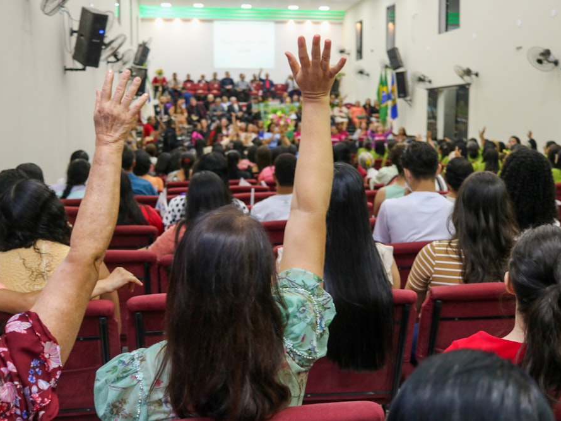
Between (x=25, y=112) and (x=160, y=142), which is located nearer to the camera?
(x=25, y=112)

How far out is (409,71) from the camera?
17.9 m

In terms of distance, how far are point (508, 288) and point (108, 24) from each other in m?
8.97

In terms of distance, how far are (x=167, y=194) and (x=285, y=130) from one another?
10340mm

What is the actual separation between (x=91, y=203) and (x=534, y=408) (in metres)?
0.92

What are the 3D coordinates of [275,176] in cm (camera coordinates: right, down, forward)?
(-3, -23, 436)

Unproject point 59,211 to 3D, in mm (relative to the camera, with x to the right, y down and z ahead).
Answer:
(-844, 2, 2486)

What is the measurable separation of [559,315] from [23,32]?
22.9 ft

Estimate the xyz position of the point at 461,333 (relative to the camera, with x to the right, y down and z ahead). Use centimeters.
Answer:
(65, 44, 231)

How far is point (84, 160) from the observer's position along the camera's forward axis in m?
5.08

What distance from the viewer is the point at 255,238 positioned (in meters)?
1.16

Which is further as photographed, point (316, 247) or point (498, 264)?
point (498, 264)

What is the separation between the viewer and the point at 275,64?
79.7ft

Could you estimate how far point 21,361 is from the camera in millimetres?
1092

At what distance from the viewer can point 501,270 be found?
2576mm

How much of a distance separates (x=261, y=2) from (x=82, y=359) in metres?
22.1

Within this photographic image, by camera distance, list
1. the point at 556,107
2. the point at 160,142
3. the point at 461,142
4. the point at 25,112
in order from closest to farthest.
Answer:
1. the point at 25,112
2. the point at 461,142
3. the point at 556,107
4. the point at 160,142

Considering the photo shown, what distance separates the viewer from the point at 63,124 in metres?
9.11

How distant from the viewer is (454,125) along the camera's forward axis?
1502 cm

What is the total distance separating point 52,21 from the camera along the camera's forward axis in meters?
8.68

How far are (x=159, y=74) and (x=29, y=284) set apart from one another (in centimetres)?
2135

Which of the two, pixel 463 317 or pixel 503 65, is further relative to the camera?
pixel 503 65

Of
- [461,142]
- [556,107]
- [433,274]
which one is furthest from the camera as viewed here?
[556,107]
